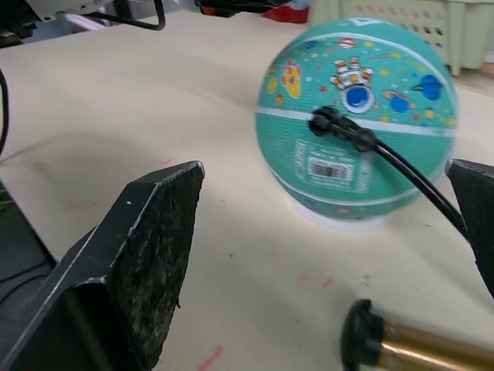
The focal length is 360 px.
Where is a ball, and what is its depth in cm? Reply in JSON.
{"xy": [366, 67], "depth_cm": 24.9}
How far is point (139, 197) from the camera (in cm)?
7.0
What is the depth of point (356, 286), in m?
0.26
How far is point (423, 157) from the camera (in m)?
0.26
